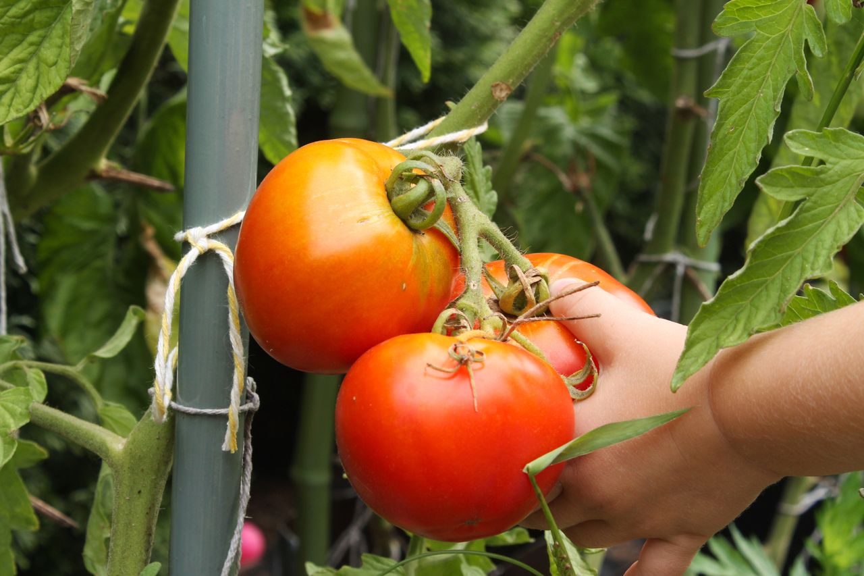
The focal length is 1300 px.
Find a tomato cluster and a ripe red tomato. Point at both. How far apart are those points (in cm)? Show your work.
Tomato cluster: pixel (401, 370), depth ≈ 42.2 cm
Ripe red tomato: pixel (447, 433), depth ≈ 41.7 cm
Gap across the image ≈ 2.5 cm
Depth gap = 42.2 - 41.7 = 0.5 cm
Total distance = √(gap across the image² + depth gap²) = √(2.5² + 0.5²) = 2.5 cm
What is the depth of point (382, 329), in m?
0.45
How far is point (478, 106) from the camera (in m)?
0.50
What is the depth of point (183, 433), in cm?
49.0
